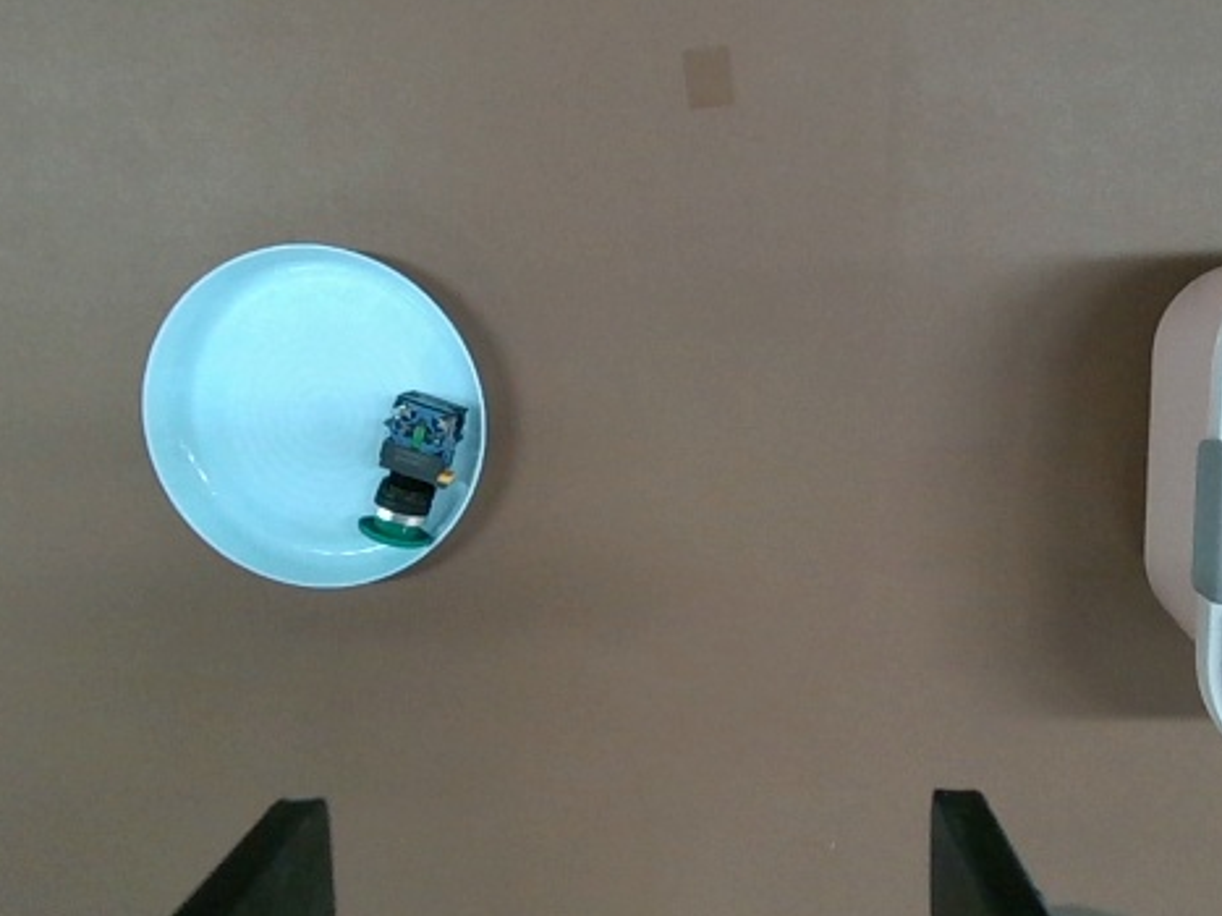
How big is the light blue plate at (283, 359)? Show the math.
Actual span ≈ 18.5 cm
Opposite edges: (315, 247), (315, 587)
Span in the image = 587 − 247 = 340 px
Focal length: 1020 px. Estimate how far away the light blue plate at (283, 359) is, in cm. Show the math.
Distance from the camera = focal length × actual span / span in the image = 1020 × 18.5 / 340 = 55.5 cm
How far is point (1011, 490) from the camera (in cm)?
54.9
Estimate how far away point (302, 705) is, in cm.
58.6
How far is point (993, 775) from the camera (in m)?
0.578
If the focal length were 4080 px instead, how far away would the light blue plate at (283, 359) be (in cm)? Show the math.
Distance from the camera = focal length × actual span / span in the image = 4080 × 18.5 / 340 = 222.0 cm
